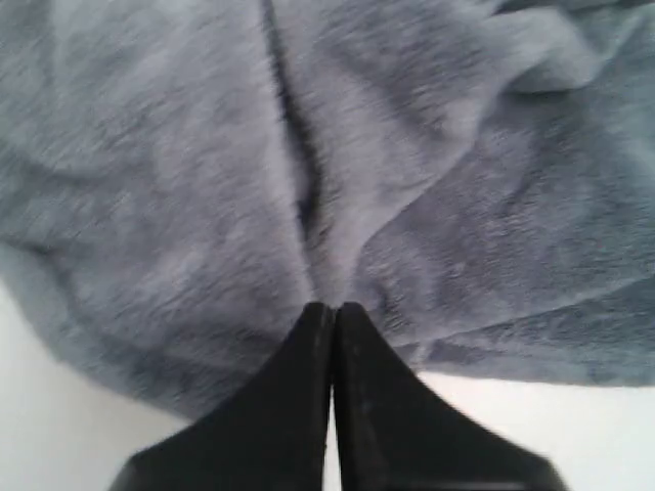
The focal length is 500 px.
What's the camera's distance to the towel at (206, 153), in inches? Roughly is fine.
That's 6 in.
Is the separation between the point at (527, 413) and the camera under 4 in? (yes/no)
no
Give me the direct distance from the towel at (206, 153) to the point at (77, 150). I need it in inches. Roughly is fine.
About 2 in.
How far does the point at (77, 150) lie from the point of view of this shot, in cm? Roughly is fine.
17 cm from the camera.
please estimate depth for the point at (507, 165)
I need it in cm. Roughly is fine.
21 cm, roughly.
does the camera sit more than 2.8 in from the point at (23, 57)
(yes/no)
yes
